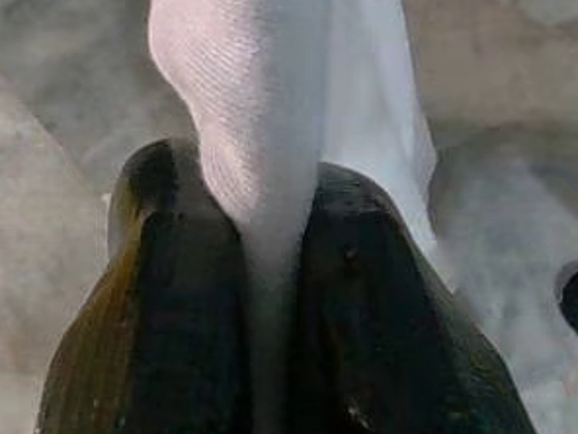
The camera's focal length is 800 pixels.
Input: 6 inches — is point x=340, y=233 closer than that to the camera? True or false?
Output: True.
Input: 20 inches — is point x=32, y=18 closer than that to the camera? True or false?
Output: False.
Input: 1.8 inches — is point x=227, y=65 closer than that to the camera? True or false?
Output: False.
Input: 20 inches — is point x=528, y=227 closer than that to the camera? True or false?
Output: False.
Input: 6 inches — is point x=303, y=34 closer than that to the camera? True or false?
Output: True.
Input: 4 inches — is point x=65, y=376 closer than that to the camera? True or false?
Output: True.
